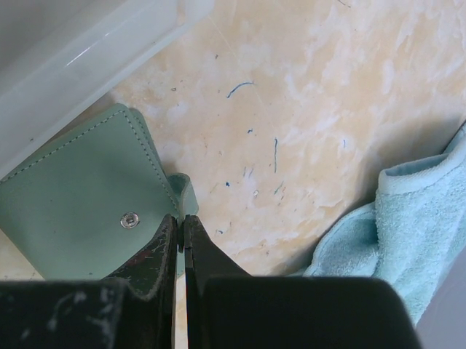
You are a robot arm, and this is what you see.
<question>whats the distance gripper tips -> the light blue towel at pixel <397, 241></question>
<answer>205 millimeters</answer>
